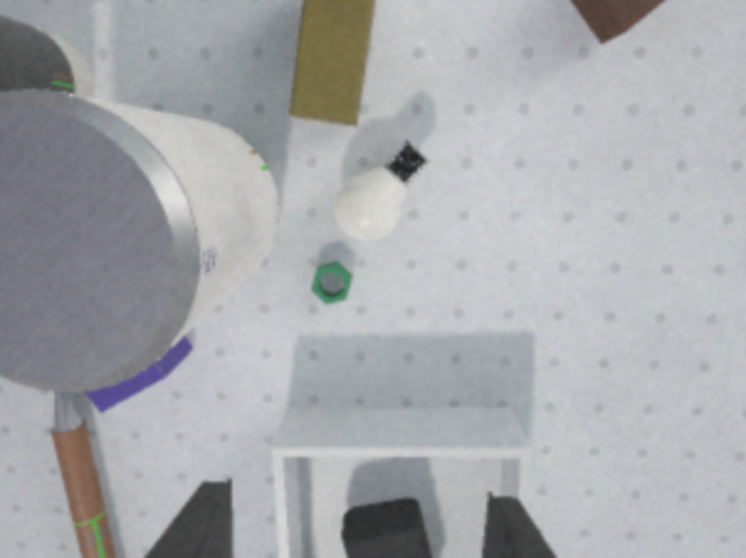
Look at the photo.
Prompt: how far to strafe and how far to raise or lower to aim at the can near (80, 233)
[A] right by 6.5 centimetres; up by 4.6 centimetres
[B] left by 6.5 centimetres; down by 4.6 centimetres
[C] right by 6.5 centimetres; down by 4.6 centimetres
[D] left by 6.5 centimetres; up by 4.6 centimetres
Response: D

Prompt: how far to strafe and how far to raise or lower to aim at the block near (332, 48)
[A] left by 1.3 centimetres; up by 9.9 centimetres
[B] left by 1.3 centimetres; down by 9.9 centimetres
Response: A

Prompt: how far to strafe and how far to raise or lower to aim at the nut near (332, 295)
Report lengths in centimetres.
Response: left by 1.5 centimetres; up by 0.1 centimetres

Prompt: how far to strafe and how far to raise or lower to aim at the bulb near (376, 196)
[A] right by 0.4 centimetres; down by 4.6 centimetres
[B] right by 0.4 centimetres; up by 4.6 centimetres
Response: B

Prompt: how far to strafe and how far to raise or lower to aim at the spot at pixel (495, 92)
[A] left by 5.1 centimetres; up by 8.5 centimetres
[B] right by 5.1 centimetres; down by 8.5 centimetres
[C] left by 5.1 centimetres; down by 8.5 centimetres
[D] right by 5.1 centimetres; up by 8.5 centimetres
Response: D

